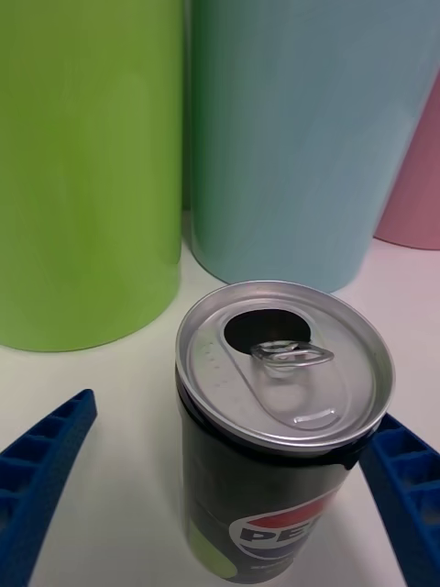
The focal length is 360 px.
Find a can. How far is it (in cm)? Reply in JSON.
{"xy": [272, 404], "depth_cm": 7.5}
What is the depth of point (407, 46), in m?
0.171
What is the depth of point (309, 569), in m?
0.136
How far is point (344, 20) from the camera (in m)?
0.160
